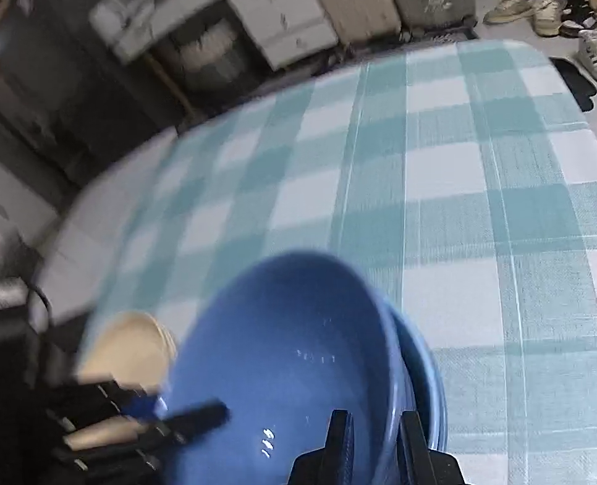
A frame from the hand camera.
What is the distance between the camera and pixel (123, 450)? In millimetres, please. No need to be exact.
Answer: About 158 millimetres
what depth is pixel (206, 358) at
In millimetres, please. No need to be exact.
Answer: About 228 millimetres
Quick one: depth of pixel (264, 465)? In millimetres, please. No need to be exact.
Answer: About 206 millimetres
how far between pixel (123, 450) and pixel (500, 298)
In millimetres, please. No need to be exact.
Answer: About 263 millimetres
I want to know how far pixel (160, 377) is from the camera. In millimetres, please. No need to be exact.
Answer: About 359 millimetres
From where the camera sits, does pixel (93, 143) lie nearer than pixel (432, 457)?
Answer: Nope
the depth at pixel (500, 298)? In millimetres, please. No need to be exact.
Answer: About 245 millimetres
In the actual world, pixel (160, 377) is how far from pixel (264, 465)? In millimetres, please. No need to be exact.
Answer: About 196 millimetres
